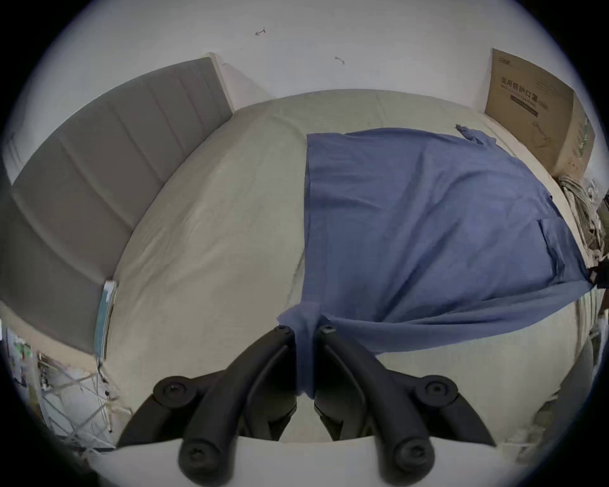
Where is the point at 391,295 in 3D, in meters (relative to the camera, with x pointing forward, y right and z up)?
(0.150, 0.080, -0.047)

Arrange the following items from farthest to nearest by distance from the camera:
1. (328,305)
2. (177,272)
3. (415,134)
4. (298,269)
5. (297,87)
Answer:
1. (297,87)
2. (415,134)
3. (177,272)
4. (298,269)
5. (328,305)

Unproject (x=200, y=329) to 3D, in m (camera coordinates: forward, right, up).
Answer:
(0.163, -0.115, -0.094)

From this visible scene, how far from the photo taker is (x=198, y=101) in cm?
46.6

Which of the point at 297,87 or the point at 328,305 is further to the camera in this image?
the point at 297,87

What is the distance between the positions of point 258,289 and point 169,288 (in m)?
0.138

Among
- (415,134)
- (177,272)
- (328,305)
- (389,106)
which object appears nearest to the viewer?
(328,305)

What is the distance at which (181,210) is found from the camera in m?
0.293

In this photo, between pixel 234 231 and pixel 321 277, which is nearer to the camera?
pixel 321 277

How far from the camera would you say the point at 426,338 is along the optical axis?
0.366 feet

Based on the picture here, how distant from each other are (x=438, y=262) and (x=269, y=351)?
0.582 ft

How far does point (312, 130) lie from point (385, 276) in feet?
1.216

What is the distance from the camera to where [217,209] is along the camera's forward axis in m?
0.267

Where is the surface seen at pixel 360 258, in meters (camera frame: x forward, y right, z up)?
(0.180, 0.058, -0.014)

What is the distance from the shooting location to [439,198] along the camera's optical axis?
0.657 feet

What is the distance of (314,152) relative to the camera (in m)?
0.303

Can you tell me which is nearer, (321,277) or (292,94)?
(321,277)

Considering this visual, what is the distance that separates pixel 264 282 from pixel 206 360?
0.353 feet

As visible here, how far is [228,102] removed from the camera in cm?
67.4

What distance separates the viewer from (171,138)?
0.391 metres

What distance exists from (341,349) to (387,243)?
14.1 centimetres

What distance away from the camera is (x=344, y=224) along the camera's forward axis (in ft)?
0.677

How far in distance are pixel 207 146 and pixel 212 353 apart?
0.594m
